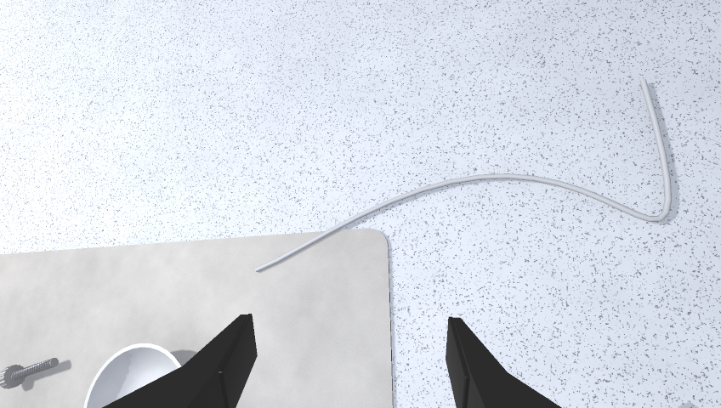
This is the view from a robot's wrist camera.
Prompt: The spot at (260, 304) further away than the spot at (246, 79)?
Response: No

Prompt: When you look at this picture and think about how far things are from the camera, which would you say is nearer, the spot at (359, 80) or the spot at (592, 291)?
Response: spot at (592, 291)

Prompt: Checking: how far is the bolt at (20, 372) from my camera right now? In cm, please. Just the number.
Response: 34.6

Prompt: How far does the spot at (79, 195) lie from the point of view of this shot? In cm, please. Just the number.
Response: 40.9

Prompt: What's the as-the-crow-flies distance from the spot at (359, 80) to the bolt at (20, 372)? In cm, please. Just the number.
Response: 39.7

